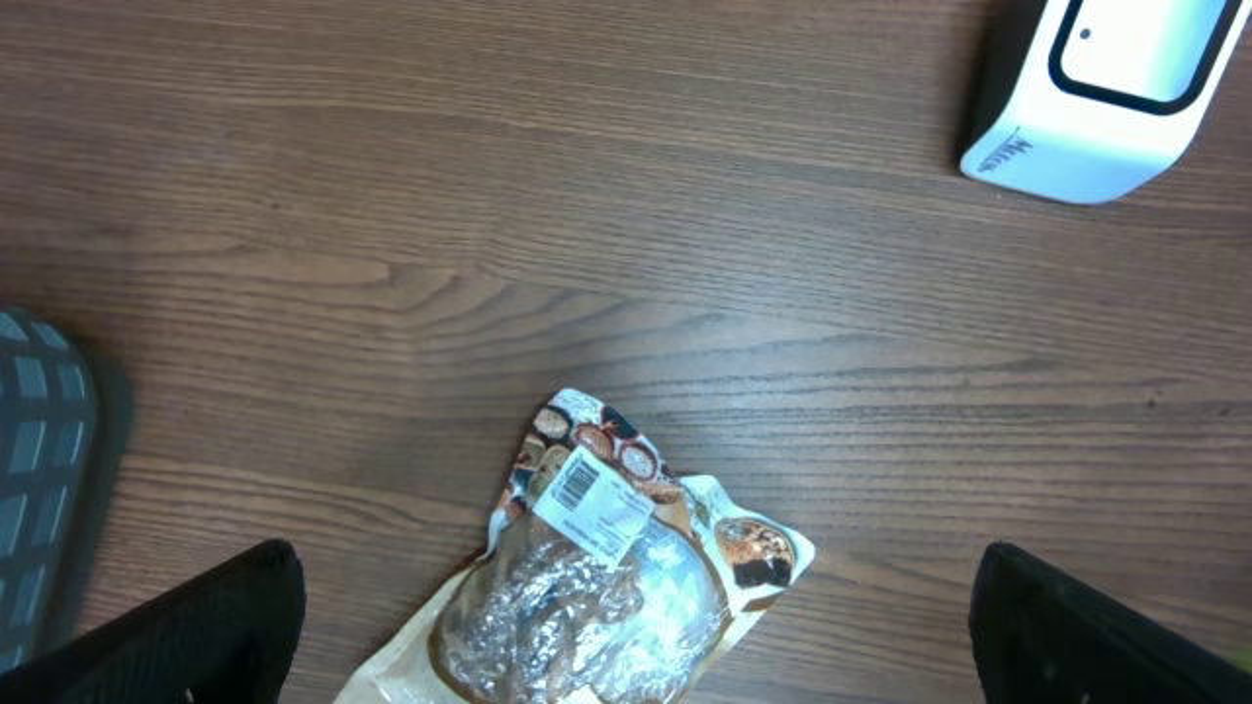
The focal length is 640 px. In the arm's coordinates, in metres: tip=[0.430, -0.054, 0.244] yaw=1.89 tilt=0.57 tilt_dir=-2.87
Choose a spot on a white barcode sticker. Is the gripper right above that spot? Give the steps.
White barcode sticker: at (589, 505)
Going straight down, the gripper lands at: (613, 471)
Error right in the image ~ -0.011 m
Error up in the image ~ -0.016 m
Image right, in the arm's axes = (cos(yaw), sin(yaw)) = (cos(1.89), sin(1.89)) = (-0.314, 0.949)
Image up, in the arm's axes = (-sin(yaw), cos(yaw)) = (-0.949, -0.314)
Move = error right * image right + error up * image up = -0.011 * (-0.314, 0.949) + (-0.016) * (-0.949, -0.314) = (0.019, -0.005) m
New position = tip + move = (0.430, -0.054) + (0.019, -0.005) = (0.449, -0.059) m
Distance to move = sqrt(0.019**2 + (-0.005)**2) = 0.01965 m
Lined up (within 0.02 m)? 0.01965 < 0.02, so yes
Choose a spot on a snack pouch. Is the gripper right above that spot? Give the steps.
Snack pouch: at (628, 575)
Going straight down, the gripper lands at: (613, 471)
Error right in the image ~ 0.008 m
Error up in the image ~ -0.049 m
Image right, in the arm's axes = (cos(yaw), sin(yaw)) = (cos(1.89), sin(1.89)) = (-0.314, 0.949)
Image up, in the arm's axes = (-sin(yaw), cos(yaw)) = (-0.949, -0.314)
Move = error right * image right + error up * image up = 0.008 * (-0.314, 0.949) + (-0.049) * (-0.949, -0.314) = (0.044, 0.023) m
New position = tip + move = (0.430, -0.054) + (0.044, 0.023) = (0.474, -0.031) m
Distance to move = sqrt(0.044**2 + 0.023**2) = 0.050 m
Lined up (within 0.02 m)? 0.050 >= 0.02, so no
